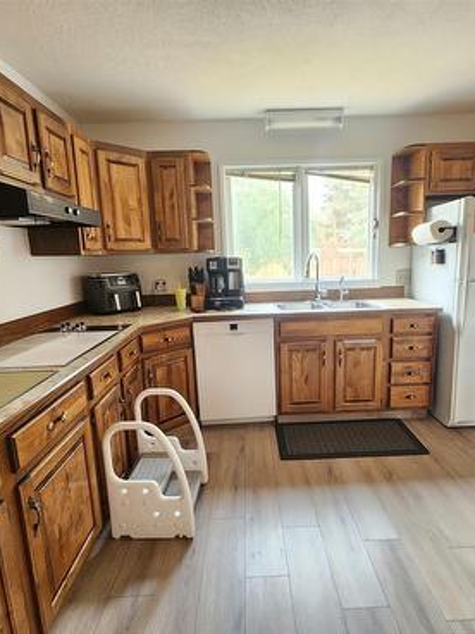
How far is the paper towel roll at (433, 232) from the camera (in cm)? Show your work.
Edges: (410, 235), (455, 230)
True span ≈ 31.9 cm
Span in pixels = √((455 − 410)² + (235 − 230)²) = 45 px
Focal length ≈ 360 px
Distance = focal length × true span ÷ span in pixels = 360 × 31.9 ÷ 45 = 255.2 cm
